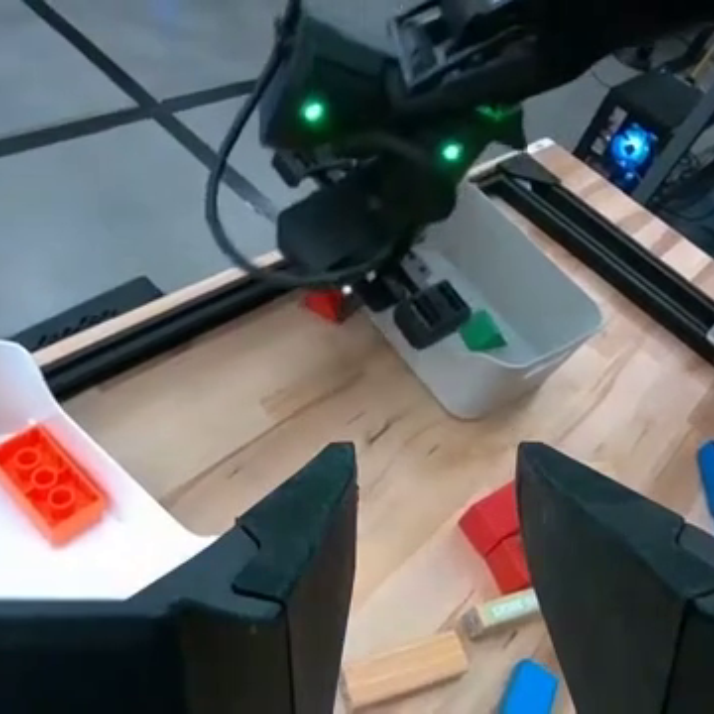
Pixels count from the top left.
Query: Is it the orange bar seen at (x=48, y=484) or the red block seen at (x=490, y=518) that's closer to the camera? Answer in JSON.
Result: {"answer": "orange bar"}
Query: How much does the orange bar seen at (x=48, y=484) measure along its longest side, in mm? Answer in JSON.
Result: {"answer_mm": 70}
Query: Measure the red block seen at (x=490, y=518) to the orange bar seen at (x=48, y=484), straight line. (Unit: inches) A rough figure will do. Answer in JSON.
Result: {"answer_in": 11}
